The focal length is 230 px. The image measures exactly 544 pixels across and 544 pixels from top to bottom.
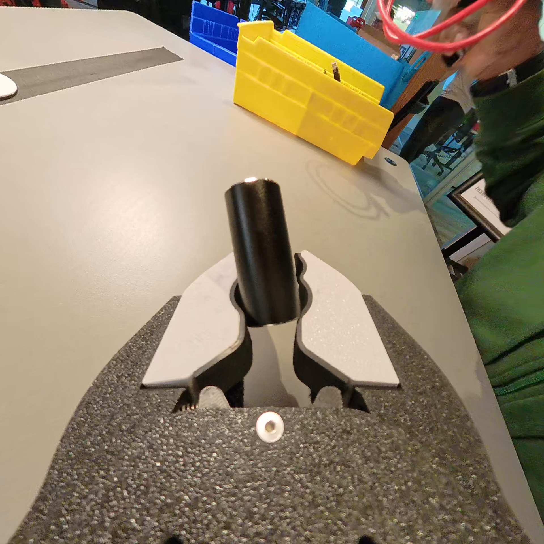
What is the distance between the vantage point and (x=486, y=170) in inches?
15.76

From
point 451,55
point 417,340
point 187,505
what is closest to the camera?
point 187,505

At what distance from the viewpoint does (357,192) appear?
395mm

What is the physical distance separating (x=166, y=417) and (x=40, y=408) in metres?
0.116

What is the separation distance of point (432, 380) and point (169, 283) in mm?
173

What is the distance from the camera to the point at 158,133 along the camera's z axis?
291 millimetres

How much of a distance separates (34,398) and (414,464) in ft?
0.556

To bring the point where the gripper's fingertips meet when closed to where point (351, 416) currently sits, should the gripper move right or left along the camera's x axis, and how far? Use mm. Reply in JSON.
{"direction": "right", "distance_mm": 18}

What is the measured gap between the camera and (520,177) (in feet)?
1.207

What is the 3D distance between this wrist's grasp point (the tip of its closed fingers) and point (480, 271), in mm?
323

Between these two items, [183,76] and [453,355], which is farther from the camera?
[183,76]

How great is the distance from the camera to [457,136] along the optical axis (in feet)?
12.015

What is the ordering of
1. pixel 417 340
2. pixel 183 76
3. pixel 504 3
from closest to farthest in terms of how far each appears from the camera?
pixel 417 340 < pixel 504 3 < pixel 183 76

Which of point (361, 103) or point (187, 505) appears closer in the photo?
point (187, 505)

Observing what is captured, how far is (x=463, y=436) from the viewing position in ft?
0.170

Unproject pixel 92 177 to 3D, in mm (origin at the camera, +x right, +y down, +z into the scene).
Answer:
(-167, -88, 213)

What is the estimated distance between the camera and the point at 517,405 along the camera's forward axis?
0.215 m

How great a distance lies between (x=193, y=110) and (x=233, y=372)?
0.419 meters

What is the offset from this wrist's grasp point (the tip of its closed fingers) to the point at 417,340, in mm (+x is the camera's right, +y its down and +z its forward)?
(154, 82, 97)

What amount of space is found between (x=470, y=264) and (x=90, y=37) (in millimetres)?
1141

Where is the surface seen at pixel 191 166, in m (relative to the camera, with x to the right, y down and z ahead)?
(-0.097, -0.127, 0.274)

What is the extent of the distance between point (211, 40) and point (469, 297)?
84.7 centimetres

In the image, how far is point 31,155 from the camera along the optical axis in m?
0.203

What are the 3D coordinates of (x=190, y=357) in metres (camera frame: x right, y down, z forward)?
(-0.025, 0.026, 0.069)

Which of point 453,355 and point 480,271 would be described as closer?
point 453,355

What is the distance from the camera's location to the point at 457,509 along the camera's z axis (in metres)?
0.039

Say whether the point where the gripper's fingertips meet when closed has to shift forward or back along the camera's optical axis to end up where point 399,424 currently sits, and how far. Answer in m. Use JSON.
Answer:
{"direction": "back", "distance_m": 0.090}
